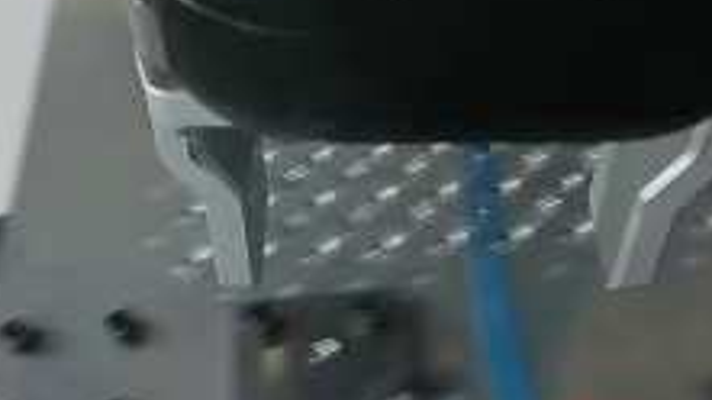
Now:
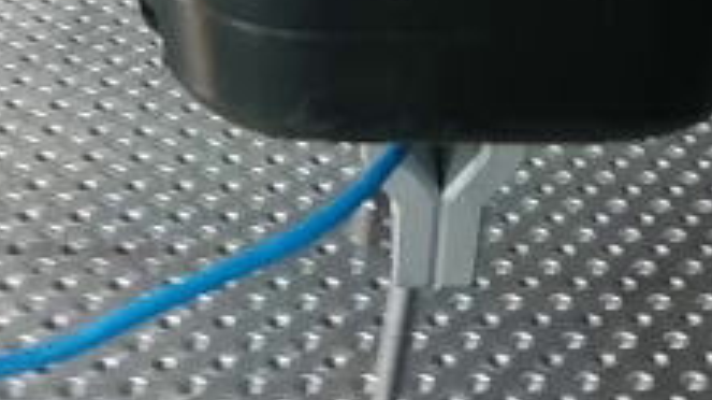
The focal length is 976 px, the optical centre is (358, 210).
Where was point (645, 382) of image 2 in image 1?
out of view
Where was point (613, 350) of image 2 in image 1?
out of view
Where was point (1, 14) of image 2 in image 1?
out of view
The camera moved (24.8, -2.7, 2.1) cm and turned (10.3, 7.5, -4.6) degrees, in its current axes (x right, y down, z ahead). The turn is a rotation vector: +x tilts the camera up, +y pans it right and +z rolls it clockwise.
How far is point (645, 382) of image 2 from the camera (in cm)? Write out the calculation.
Match in image 1: out of view, so can't triangulate
Estimated depth ≈ 35.8 cm
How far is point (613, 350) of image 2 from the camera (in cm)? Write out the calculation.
Match in image 1: out of view, so can't triangulate
Estimated depth ≈ 36.4 cm
